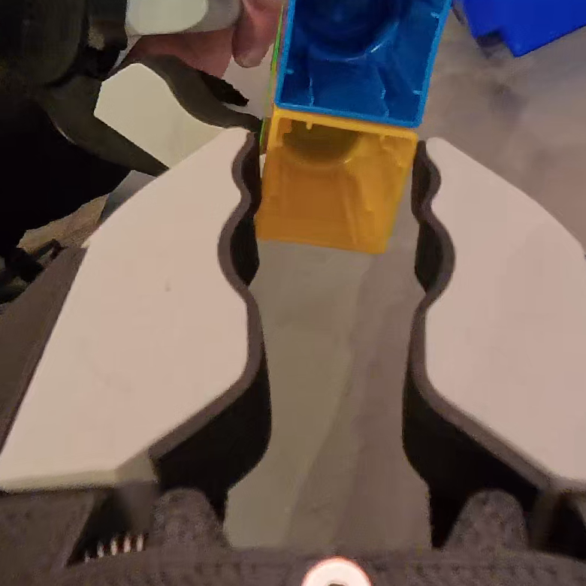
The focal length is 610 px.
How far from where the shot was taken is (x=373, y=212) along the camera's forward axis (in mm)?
134

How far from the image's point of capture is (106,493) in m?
0.07

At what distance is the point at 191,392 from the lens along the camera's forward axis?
0.08 m

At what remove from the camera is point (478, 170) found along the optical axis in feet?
0.36

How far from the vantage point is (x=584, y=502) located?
6.5 centimetres
